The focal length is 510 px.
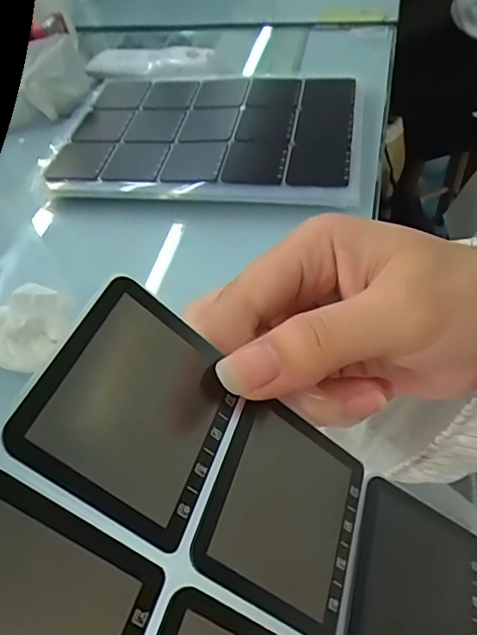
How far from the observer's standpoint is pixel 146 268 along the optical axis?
461mm

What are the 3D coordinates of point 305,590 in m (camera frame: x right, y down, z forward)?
(0.018, 0.075, 0.139)

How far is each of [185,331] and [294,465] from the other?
0.175ft

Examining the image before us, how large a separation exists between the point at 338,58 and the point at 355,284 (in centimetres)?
57.3

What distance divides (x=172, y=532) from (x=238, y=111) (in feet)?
1.461

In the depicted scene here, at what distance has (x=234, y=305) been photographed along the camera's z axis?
0.160m

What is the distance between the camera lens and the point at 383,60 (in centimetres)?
61.2

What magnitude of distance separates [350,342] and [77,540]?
0.291 feet

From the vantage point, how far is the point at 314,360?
149 millimetres

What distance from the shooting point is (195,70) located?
0.554m

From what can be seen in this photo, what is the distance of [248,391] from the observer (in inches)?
5.74

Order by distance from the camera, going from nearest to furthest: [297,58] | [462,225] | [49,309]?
1. [49,309]
2. [297,58]
3. [462,225]

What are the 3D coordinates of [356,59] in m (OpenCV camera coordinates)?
(0.145, -0.318, 0.627)

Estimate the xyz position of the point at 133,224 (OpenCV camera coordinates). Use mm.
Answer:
(-91, -81, 441)

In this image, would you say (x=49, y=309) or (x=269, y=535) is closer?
(x=269, y=535)

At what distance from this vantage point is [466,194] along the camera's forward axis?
29.64 inches

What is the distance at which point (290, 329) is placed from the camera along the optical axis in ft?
0.498

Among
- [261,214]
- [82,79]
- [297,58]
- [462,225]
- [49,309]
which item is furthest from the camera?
[462,225]

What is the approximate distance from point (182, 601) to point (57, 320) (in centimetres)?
24.4

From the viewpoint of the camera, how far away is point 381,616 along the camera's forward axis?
148 mm

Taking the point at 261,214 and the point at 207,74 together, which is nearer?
the point at 261,214

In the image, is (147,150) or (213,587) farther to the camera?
(147,150)

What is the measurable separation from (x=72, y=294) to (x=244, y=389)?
0.362 m
